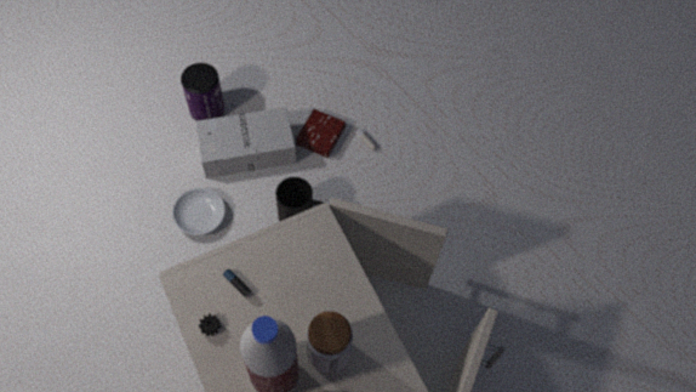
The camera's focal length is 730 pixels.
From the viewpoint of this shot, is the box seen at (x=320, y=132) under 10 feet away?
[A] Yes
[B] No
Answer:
[A]
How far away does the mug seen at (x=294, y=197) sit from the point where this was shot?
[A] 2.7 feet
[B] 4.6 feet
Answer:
[B]
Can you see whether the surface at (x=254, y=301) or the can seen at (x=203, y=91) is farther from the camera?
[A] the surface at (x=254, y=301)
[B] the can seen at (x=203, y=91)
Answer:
[B]
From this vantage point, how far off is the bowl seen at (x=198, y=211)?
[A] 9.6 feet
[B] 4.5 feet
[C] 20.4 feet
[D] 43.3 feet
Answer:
[B]
